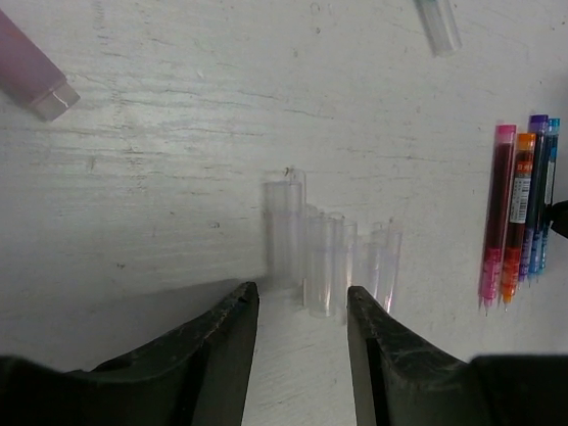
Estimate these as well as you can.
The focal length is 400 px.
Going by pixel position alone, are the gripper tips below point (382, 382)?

nope

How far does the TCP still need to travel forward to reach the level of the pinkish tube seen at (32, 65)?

~1.2 centimeters

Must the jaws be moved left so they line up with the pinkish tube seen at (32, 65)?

yep

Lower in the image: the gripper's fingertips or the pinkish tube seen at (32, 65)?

the gripper's fingertips

